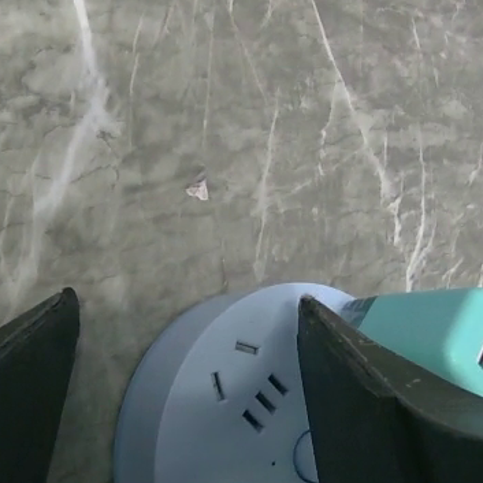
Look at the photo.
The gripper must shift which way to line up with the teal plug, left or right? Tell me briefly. Looks like right.
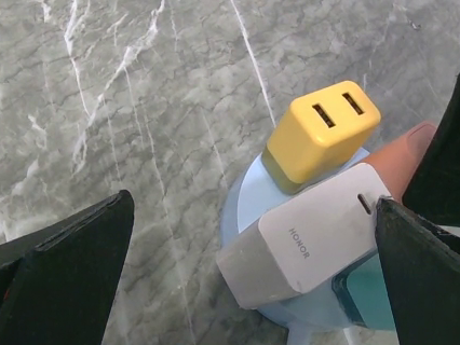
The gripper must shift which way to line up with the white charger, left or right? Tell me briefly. Looks like right.
